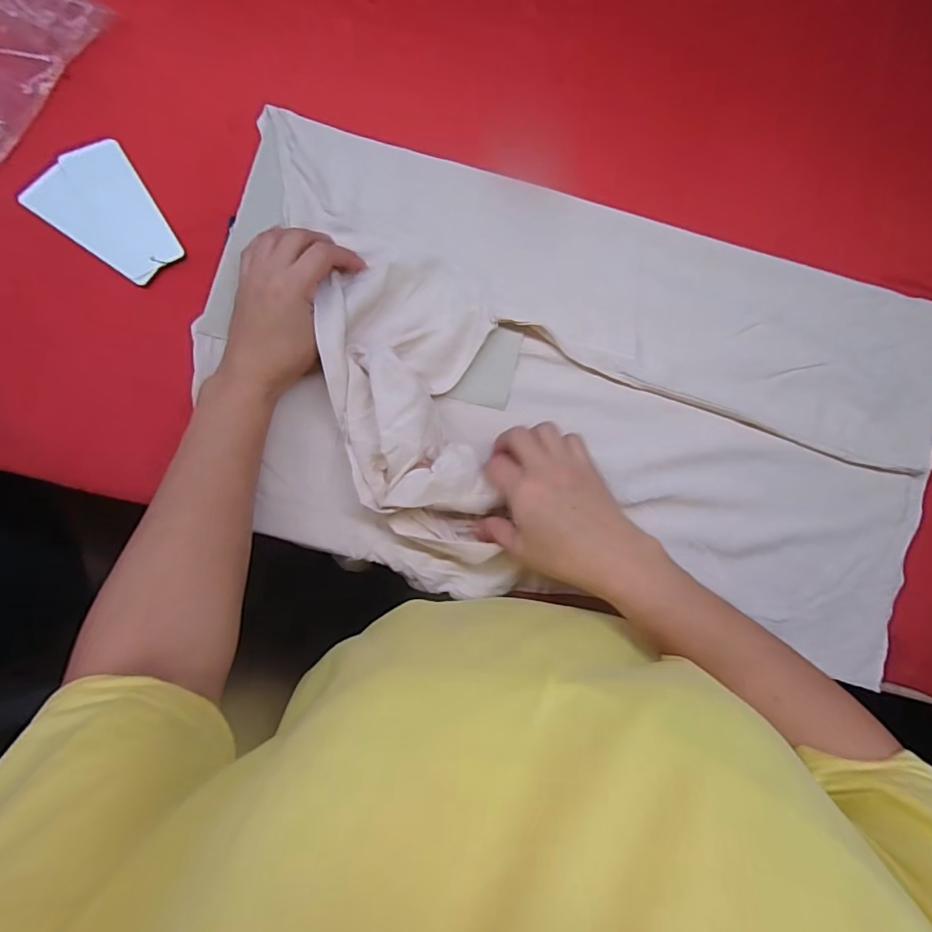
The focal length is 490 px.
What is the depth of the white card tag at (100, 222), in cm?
40.0
